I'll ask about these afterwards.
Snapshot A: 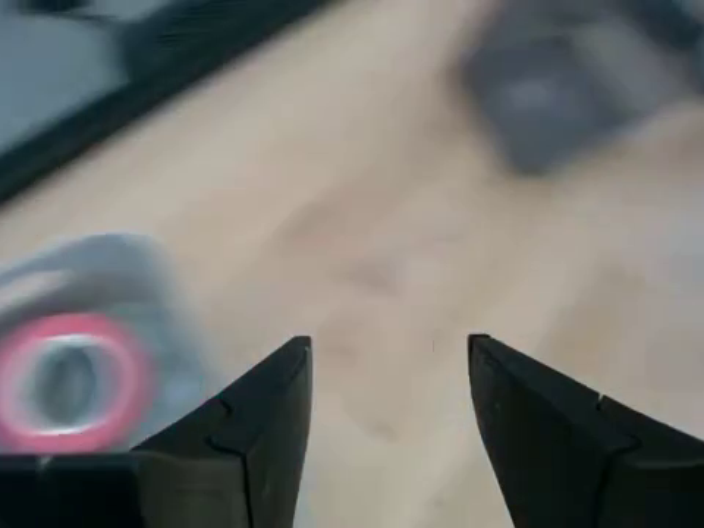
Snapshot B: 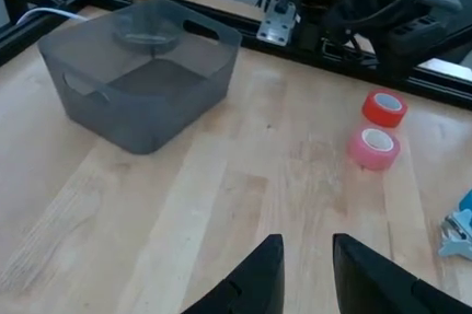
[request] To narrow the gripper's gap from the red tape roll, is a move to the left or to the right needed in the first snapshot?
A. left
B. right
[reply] A
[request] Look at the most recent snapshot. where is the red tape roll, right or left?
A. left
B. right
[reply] B
